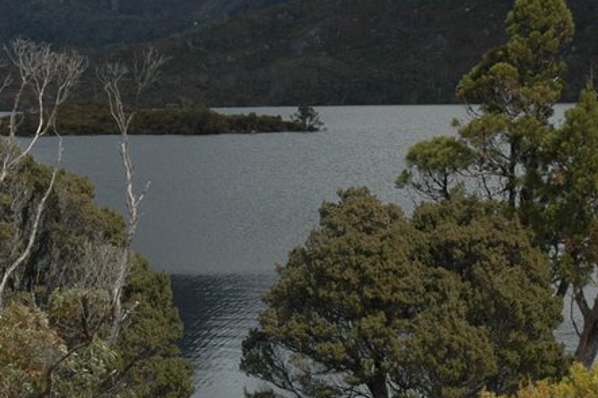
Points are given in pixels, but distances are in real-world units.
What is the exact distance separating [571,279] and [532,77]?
787 cm

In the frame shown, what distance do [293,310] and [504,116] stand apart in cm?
1027

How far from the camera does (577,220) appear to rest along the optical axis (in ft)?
100

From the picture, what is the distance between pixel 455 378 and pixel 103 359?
10694mm

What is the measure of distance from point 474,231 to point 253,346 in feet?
29.0

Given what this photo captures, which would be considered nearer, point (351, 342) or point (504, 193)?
point (351, 342)

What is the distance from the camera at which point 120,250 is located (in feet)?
98.2

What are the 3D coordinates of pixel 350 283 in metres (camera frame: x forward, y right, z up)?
(28.44, 1.58, -2.74)

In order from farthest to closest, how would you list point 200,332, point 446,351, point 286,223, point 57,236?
1. point 286,223
2. point 200,332
3. point 57,236
4. point 446,351

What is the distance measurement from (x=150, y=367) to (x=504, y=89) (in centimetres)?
1640

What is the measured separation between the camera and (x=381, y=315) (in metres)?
28.1

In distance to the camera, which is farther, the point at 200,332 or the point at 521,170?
the point at 200,332

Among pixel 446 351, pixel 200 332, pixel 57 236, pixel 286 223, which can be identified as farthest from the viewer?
pixel 286 223

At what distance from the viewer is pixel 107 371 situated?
2760cm

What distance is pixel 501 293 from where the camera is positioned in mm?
28246

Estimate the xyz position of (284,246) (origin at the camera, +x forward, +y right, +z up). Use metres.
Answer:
(65.54, -1.26, -3.56)

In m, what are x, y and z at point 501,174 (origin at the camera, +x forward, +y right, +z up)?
(32.78, 7.34, 0.93)

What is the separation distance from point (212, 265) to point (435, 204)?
30.2 meters

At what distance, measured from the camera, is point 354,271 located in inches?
1111

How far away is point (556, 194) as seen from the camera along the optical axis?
3131 cm

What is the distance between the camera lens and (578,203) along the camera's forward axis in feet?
100

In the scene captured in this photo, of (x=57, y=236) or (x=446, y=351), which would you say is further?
(x=57, y=236)

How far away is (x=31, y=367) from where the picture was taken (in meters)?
21.3
